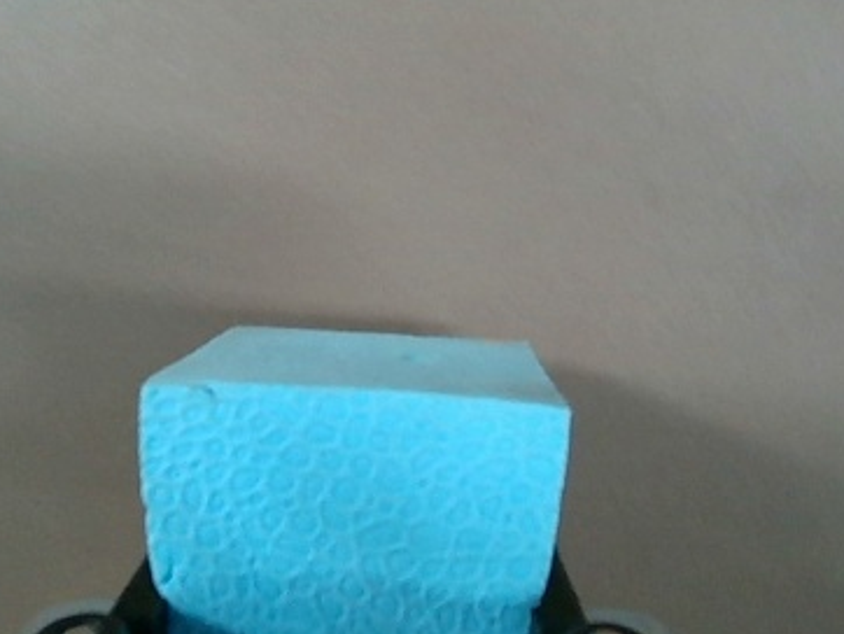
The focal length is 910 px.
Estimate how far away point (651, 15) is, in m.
0.21
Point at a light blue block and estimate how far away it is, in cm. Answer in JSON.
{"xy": [350, 490], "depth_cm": 12.0}
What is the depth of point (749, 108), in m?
0.21
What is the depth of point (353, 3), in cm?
21.1
